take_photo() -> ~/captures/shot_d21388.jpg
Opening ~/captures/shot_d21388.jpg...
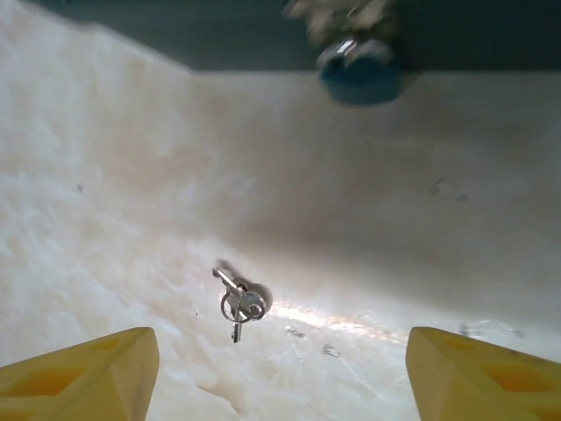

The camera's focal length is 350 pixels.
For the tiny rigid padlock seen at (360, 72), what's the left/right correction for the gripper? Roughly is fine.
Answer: 0.02 meters to the right or so.
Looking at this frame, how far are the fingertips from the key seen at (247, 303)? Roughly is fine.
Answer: The gap is 0.06 meters.
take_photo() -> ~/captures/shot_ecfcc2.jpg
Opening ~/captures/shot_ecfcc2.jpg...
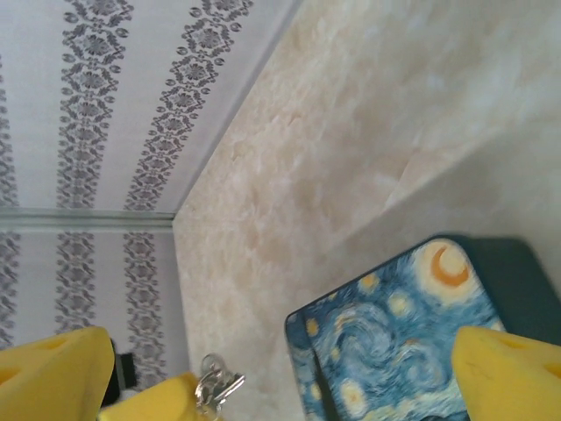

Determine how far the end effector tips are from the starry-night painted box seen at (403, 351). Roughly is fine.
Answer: Looks like 0.13 meters.
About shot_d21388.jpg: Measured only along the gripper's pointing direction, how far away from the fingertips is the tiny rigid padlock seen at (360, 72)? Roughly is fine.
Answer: 0.04 meters along the approach axis.
